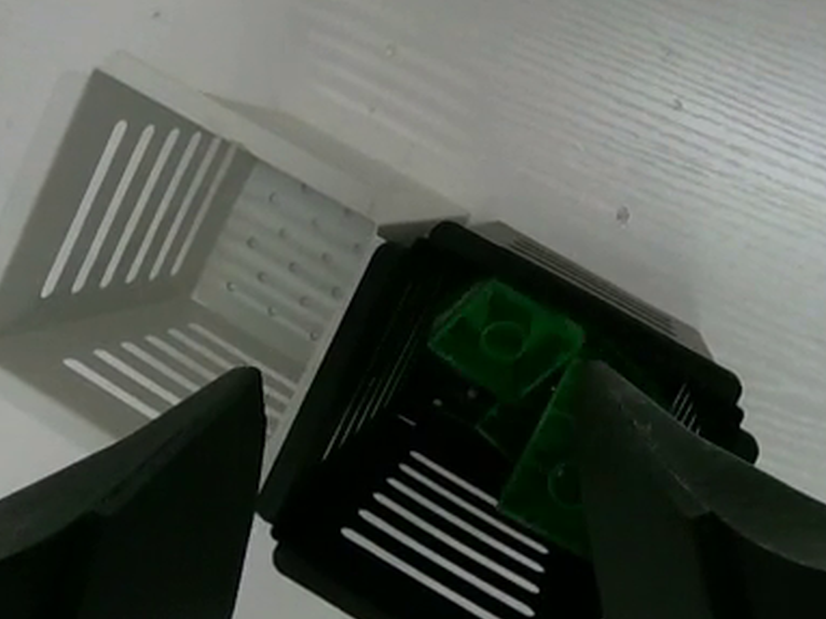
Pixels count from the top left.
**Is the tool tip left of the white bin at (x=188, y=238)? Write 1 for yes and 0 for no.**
0

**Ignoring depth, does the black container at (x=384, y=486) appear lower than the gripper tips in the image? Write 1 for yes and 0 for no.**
1

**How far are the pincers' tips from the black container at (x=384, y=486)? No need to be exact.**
9 cm

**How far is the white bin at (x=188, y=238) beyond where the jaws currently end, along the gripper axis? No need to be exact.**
10 cm

